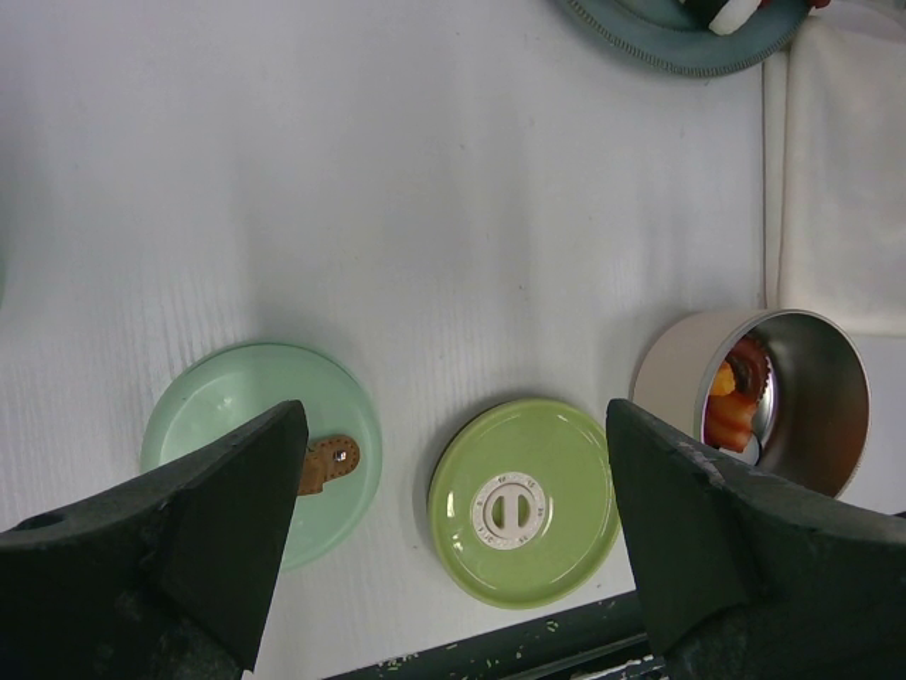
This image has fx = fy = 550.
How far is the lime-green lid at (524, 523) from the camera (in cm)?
30.7
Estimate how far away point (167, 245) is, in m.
0.249
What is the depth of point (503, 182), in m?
0.297
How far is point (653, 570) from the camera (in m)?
0.112
